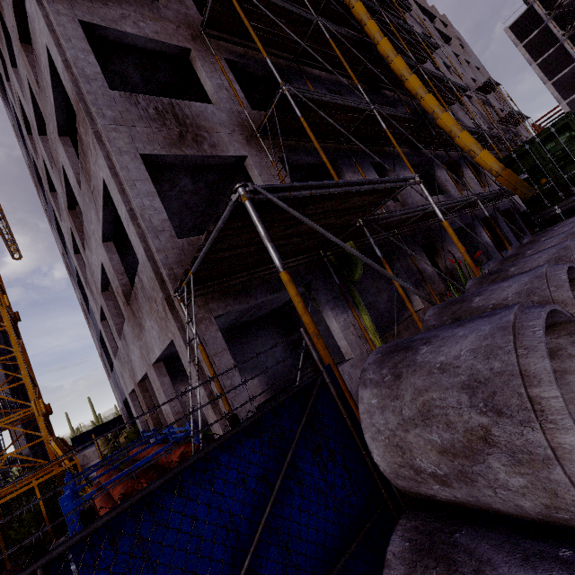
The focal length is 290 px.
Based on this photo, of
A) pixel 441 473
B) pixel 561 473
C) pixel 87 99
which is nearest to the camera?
pixel 561 473

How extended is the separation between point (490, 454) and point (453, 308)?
179 centimetres

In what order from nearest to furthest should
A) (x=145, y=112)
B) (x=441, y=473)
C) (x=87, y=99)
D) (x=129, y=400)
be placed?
(x=441, y=473) < (x=87, y=99) < (x=145, y=112) < (x=129, y=400)

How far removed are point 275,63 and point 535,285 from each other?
12418mm

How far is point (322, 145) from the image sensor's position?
10461 millimetres

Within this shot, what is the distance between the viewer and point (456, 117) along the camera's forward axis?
22344mm

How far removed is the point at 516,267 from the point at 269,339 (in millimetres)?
12748

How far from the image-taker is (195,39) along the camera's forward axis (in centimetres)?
903

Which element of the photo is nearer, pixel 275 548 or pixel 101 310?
pixel 275 548

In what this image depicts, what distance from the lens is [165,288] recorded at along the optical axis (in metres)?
5.61

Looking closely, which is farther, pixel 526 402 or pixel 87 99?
pixel 87 99

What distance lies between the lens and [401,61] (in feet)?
36.0

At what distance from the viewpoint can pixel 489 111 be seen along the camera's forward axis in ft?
95.2

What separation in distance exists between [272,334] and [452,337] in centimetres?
1396

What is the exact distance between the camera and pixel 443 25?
39375mm

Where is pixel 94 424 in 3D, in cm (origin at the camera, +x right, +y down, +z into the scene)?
(-3452, 2454, 5150)

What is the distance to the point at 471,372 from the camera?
1643 mm

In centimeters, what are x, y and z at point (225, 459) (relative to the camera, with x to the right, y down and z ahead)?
(-41, 114, 190)

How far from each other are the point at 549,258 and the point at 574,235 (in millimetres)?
1279

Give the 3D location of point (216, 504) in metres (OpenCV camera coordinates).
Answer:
(-0.44, 1.34, 1.78)

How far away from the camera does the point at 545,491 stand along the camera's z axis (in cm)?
137

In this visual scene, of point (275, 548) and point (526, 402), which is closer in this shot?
point (526, 402)

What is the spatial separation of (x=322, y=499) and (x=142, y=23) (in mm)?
11566
